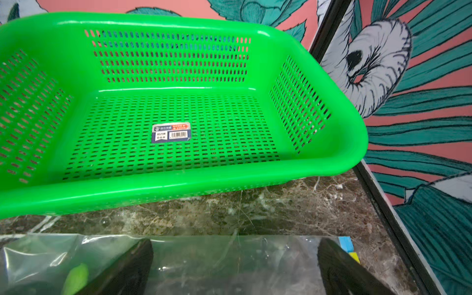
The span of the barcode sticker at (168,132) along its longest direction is 5.4 cm.
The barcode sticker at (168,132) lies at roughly 24.3 cm from the camera.
